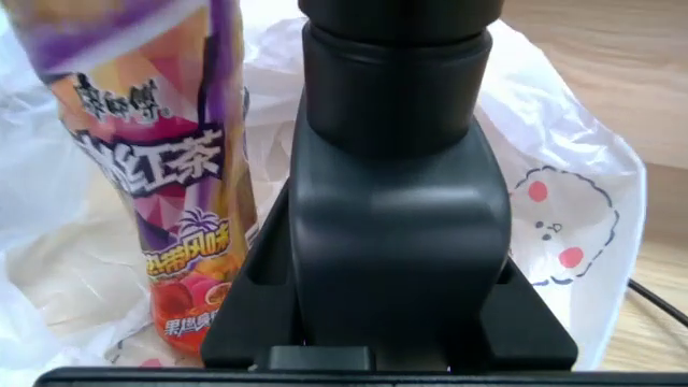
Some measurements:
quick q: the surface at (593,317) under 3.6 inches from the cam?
No.
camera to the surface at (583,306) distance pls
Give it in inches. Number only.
5.1
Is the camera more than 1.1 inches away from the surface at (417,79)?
Yes.
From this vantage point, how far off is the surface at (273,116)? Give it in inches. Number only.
10.6
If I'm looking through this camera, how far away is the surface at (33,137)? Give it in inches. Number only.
6.9
